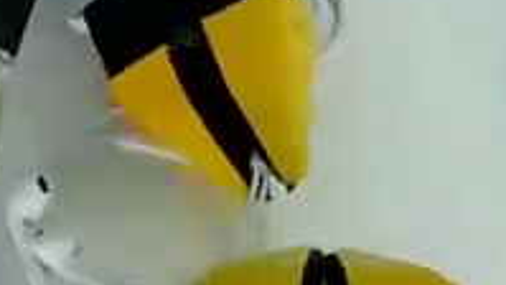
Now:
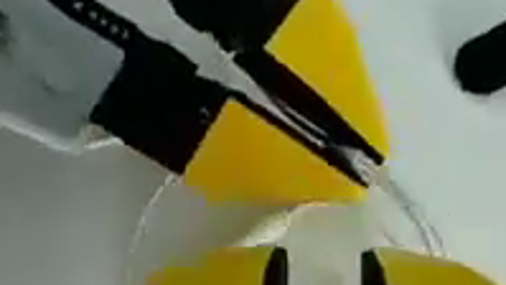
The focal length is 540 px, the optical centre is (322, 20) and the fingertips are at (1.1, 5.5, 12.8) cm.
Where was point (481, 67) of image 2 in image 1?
out of view
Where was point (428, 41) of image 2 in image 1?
[504, 64]
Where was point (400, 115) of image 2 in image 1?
[470, 120]
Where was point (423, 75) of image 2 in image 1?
[496, 87]
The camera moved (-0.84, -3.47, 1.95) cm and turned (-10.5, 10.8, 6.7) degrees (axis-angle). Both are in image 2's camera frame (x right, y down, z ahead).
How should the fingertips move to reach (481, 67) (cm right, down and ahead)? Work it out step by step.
In image 1: out of view, so can't triangulate
Depth ≈ 17.8 cm
Right of the camera ≈ 5.4 cm
Down from the camera ≈ 1.6 cm
From the fingertips = (right, down, depth) − fingertips = (5.4, 1.6, 17.8) − (1.1, 5.5, 12.8) = (4.3, -3.9, 5.0) cm
Between the fingers? no
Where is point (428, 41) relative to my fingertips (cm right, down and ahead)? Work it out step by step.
In image 1: (504, 64)
Lens distortion: small
With the camera's turn undone = (504, 64) rotated by (10.5, -10.8, -6.7) degrees = (395, -50)
Parallax in y = -50 − 41 = -91 px
Pixels from centre = -50 − 20 = -70 px
Depth = (focal length × move down − pixels from centre × move ahead) ÷ parallax = (540 × (-3.47) − (-70) × 1.95) ÷ (-91) = (-1873.8 − (-136.5)) ÷ (-91) = -1737.3 ÷ (-91) = 19.1 cm
Right of the camera = (x − centre x) × depth ÷ focal length = (428 − 322) × 19.1 ÷ 540 = 3.7 cm
Down from the camera = (y − centre y) × depth ÷ focal length = (41 − 20) × 19.1 ÷ 540 = 0.7 cm
From the fingertips = (right, down, depth) − fingertips = (3.7, 0.7, 19.1) − (1.1, 5.5, 12.8) = (2.6, -4.8, 6.3) cm
Between the fingers? no
